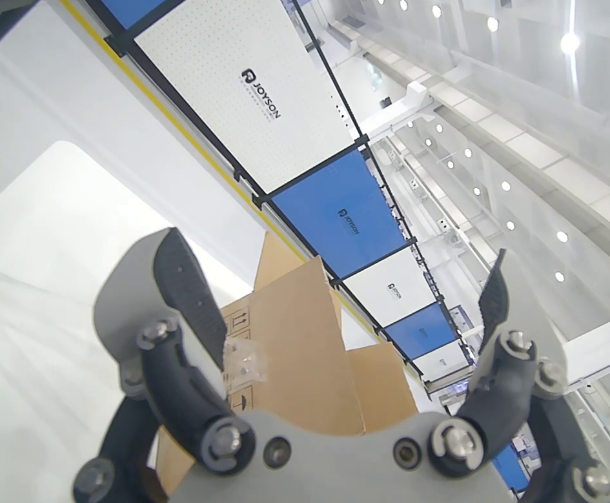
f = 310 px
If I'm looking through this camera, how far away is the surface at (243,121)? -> 95.0 in.
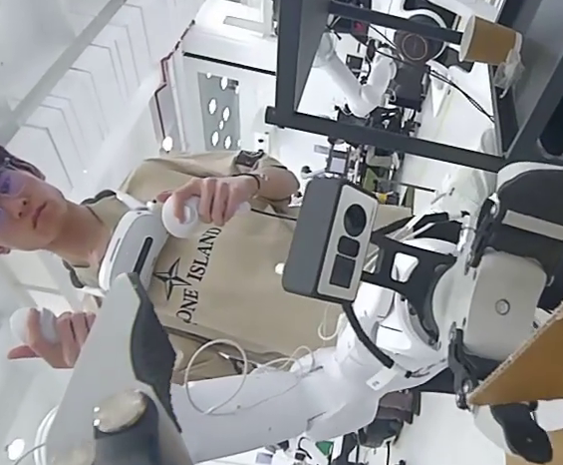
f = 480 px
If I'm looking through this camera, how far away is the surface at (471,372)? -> 9.8 in.
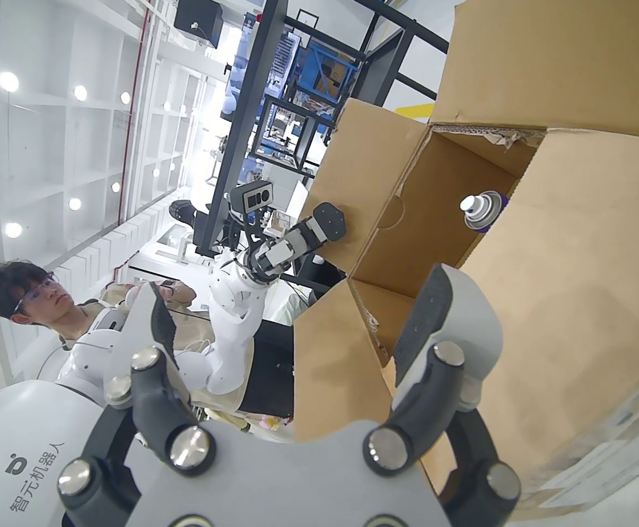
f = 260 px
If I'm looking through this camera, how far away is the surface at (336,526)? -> 2.1 in.
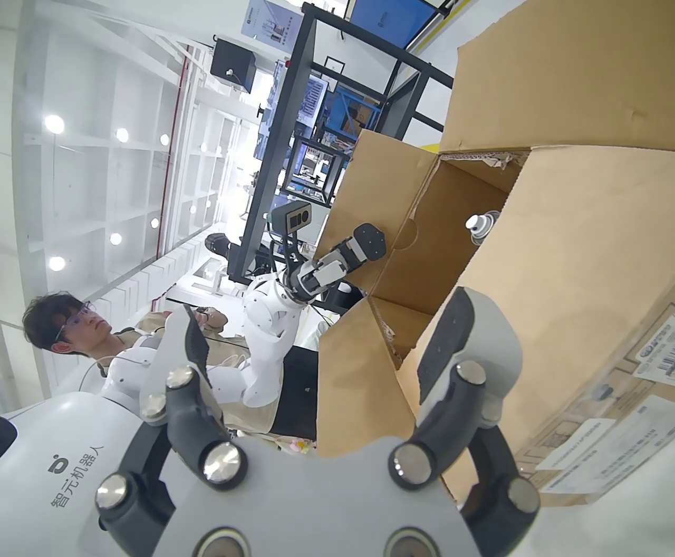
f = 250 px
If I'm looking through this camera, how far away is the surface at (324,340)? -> 17.6 in.
